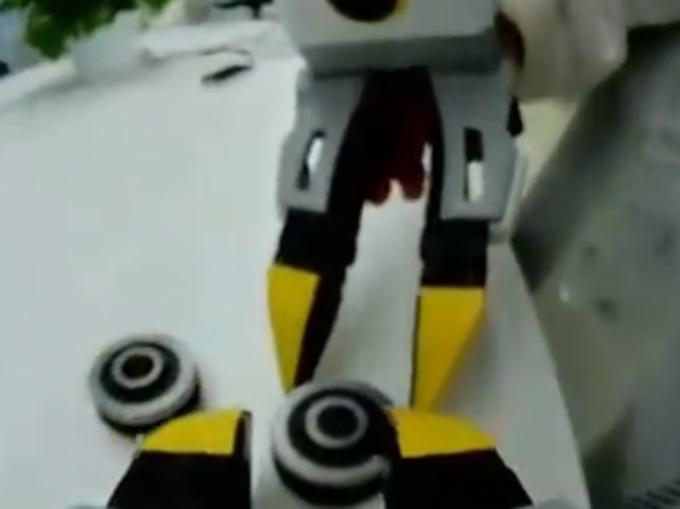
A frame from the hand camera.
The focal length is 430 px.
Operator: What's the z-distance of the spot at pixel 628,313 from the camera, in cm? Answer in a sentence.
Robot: The z-distance from the camera to the spot at pixel 628,313 is 18.2 cm.
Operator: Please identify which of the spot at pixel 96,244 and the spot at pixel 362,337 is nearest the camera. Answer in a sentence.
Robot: Of the spot at pixel 96,244 and the spot at pixel 362,337, the lower depth value goes to the spot at pixel 362,337.
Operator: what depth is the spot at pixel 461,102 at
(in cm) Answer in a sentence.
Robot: The spot at pixel 461,102 is at a depth of 14.4 cm.
